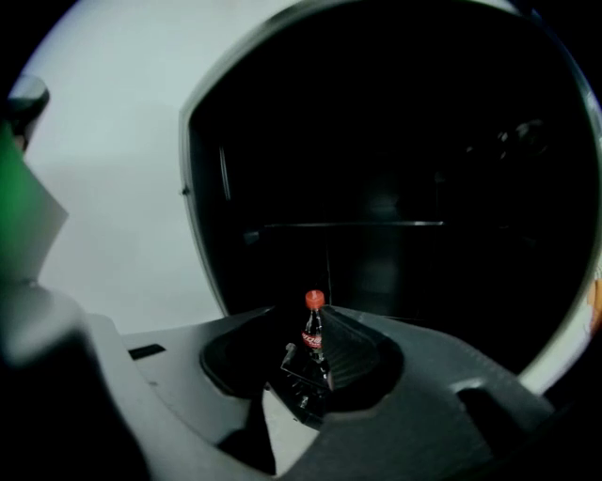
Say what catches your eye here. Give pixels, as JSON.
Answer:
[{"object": "fridge", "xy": [395, 170]}, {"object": "bottle", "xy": [312, 328]}]

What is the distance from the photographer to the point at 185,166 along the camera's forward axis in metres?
0.131
